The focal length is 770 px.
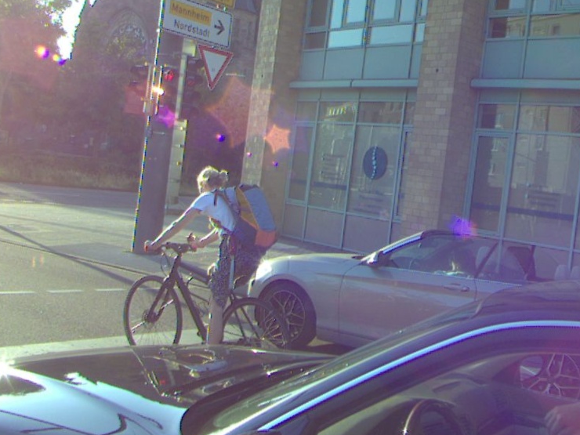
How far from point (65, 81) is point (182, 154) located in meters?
42.9

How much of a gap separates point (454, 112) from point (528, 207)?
215 centimetres

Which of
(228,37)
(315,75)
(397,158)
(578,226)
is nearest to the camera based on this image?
(578,226)

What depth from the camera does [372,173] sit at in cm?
1654

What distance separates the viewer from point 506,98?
46.4ft

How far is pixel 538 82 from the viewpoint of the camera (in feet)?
43.9

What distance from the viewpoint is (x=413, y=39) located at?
15861 millimetres

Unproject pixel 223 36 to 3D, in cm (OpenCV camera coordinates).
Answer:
(-118, -316, 1402)

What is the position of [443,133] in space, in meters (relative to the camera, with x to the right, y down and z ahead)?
(2.88, -1.51, 14.25)

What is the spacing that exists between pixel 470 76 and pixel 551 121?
1.87 meters

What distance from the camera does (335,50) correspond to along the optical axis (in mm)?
17719

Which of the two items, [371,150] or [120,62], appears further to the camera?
[120,62]

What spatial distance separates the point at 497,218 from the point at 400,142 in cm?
276

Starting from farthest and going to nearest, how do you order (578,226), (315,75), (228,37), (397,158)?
(315,75) → (397,158) → (228,37) → (578,226)

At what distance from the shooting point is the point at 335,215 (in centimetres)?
1741

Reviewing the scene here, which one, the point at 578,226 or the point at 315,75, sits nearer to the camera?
the point at 578,226

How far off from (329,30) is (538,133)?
6213 mm

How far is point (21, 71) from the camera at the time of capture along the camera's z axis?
169ft

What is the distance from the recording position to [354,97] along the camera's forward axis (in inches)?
675

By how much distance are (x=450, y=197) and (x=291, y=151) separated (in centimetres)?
543

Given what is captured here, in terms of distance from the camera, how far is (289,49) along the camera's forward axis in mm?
18496

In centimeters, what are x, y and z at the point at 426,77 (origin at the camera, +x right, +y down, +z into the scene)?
(263, -258, 1456)

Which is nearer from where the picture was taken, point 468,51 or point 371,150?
point 468,51
